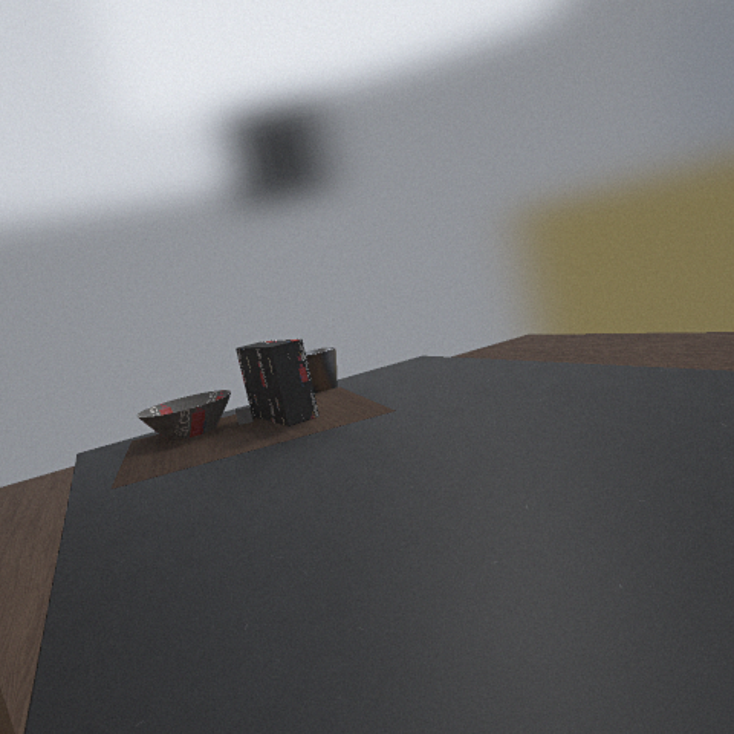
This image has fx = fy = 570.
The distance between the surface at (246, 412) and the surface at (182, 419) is 10.8 centimetres.
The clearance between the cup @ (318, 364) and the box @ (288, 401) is 9.3 centimetres.
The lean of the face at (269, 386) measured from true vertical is 0 degrees.
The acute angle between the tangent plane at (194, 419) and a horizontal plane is 54 degrees.
